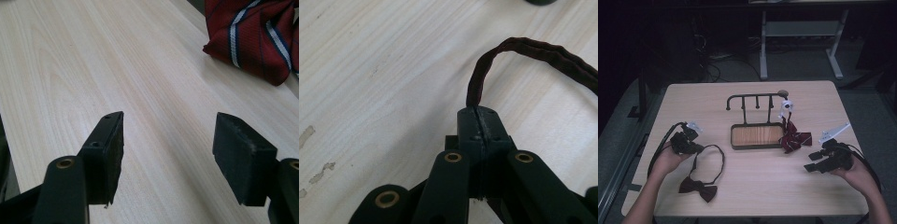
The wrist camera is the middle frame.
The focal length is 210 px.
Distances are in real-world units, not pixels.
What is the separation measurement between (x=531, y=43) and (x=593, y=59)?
4.6 centimetres

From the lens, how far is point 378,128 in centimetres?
13.6

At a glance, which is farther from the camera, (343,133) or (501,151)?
(343,133)

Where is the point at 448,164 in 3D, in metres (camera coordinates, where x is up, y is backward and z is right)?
(-0.018, -0.071, 0.000)

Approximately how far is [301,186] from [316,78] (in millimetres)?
69

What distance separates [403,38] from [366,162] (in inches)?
3.39

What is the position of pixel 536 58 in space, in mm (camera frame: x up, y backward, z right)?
(38, -141, 61)

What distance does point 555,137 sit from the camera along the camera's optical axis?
0.440 ft

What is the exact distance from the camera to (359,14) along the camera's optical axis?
148 millimetres

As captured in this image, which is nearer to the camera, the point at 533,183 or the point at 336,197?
the point at 533,183

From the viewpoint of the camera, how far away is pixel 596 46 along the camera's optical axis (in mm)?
143

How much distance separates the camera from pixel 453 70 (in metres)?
0.141

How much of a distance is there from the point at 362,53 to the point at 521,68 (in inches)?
4.29

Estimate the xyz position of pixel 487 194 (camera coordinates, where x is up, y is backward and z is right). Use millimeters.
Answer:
(-33, -83, 16)

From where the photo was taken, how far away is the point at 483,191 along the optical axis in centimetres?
8.3

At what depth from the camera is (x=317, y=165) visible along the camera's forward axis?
0.436 feet

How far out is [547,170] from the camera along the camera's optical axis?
66mm

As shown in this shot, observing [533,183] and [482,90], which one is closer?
[533,183]

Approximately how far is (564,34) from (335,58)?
0.161 metres

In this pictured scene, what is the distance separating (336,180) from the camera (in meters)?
0.131

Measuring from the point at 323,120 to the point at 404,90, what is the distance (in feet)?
0.183
